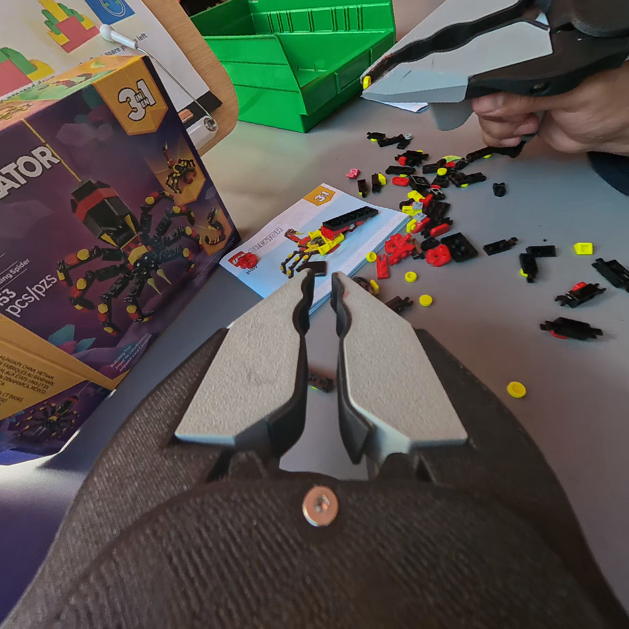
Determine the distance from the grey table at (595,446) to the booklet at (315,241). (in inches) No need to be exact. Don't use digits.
eight inches
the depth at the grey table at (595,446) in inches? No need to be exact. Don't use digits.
five inches
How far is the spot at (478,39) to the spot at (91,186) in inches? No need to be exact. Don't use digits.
nine inches
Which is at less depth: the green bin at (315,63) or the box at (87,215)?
the box
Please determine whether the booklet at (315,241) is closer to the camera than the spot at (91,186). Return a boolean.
false
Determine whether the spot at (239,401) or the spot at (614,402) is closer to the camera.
the spot at (239,401)
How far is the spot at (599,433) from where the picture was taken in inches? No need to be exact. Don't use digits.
six inches
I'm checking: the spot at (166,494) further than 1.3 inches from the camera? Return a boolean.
true
